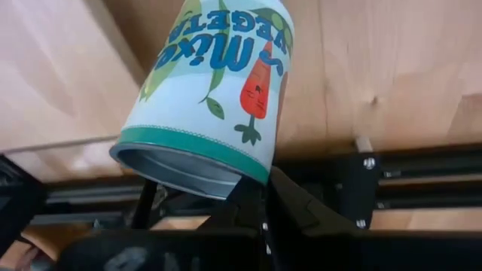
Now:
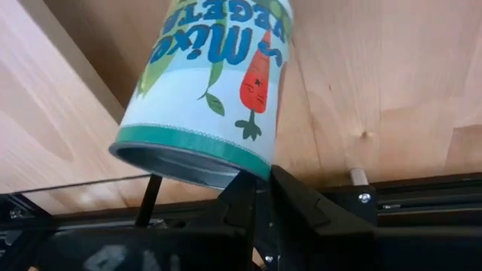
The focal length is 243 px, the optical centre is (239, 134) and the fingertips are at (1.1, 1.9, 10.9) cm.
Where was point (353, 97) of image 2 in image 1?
[369, 58]
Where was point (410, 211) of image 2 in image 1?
[410, 179]
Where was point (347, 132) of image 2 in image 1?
[358, 97]
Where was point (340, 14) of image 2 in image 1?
out of view
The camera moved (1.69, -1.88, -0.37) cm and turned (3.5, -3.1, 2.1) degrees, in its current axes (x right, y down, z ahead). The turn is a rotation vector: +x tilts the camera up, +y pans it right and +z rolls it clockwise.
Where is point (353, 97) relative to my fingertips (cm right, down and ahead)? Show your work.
Match in image 1: (369, 58)
Lens distortion: small
With the camera's turn undone = (369, 58) rotated by (-3.5, 3.1, -2.1) degrees = (381, 67)
Parallax in y = 67 - 97 = -30 px
Pixels from centre = 67 - 134 = -67 px
Depth = (focal length × move down - pixels from centre × move ahead) / parallax = (243 × (-1.88) - (-67) × (-0.37)) / (-30) = (-456.84 - 24.79) / (-30) = -481.63 / (-30) = 16.1 cm
Right of the camera = (x - centre x) × depth / focal length = (353 - 239) × 16.1 / 243 = 7.6 cm
Down from the camera = (y - centre y) × depth / focal length = (97 - 134) × 16.1 / 243 = -2.5 cm
From the fingertips = (right, down, depth) - fingertips = (7.6, -2.5, 16.1) - (1.1, 1.9, 10.9) = (6.5, -4.4, 5.2) cm
Between the fingers? no
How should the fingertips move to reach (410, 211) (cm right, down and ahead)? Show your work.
Match in image 1: (410, 179)
Lens distortion: small
With the camera's turn undone = (410, 179) rotated by (-3.5, 3.1, -2.1) degrees = (435, 190)
Parallax in x = 435 - 410 = 25 px
Pixels from centre = 435 - 239 = 196 px
Depth = (focal length × move right - pixels from centre × move ahead) / parallax = (243 × 1.69 - 196 × (-0.37)) / 25 = (410.67 - (-72.52)) / 25 = 483.19 / 25 = 19.3 cm
Right of the camera ≈ 13.8 cm
Down from the camera ≈ 6.3 cm
From the fingertips = (right, down, depth) - fingertips = (13.8, 6.3, 19.3) - (1.1, 1.9, 10.9) = (12.7, 4.4, 8.4) cm
Between the fingers? no
